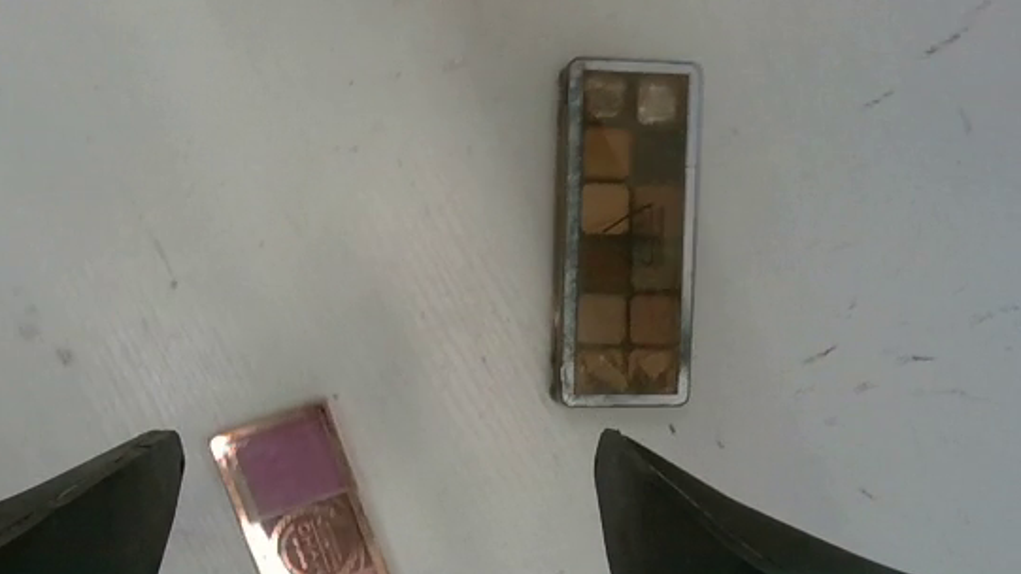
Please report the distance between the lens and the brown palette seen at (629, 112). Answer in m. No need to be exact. 0.28
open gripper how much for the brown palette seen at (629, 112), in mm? 52
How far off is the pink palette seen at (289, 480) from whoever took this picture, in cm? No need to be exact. 28
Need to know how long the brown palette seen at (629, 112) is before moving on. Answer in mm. 129
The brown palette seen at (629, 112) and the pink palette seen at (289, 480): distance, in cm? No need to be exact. 19
